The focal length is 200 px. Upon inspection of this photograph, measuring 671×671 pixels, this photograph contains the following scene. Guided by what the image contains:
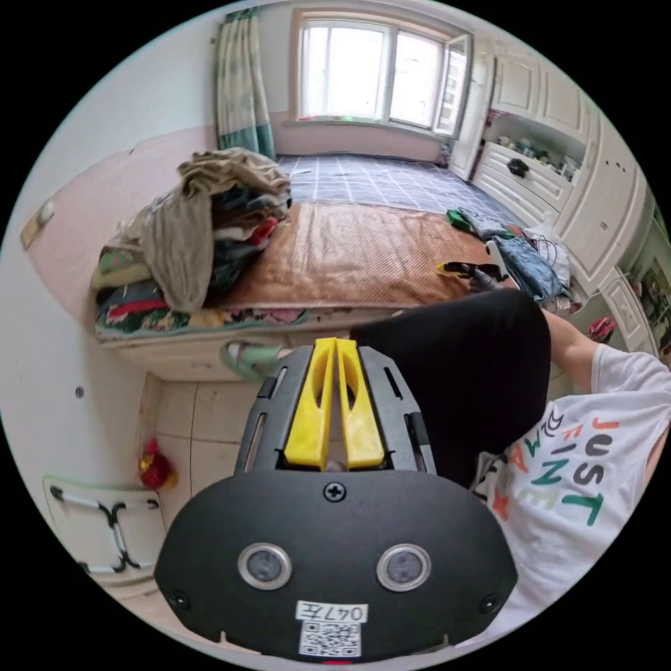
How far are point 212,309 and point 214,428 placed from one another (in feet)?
3.948

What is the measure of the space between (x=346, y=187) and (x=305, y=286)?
1681 mm

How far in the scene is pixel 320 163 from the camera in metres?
2.454

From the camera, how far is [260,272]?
102.7 centimetres

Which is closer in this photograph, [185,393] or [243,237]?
[243,237]

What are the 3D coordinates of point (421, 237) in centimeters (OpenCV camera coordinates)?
(64.6, -79.3, 131.4)

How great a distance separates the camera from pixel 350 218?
1.409 metres

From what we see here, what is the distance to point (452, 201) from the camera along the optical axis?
1.880m

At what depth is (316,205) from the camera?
1.515 meters

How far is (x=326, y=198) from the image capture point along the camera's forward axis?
1.618 meters

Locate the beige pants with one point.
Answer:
(209,209)

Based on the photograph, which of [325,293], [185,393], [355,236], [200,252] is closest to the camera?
[200,252]

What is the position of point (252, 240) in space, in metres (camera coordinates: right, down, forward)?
(-0.451, -0.533, 0.911)

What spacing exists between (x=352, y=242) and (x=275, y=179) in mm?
631

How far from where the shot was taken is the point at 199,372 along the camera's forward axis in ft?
4.930

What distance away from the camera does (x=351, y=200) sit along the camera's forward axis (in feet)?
5.307

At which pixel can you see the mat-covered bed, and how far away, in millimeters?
[363, 259], 1132 millimeters

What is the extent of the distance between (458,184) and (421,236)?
2661 mm

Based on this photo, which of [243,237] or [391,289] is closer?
[243,237]
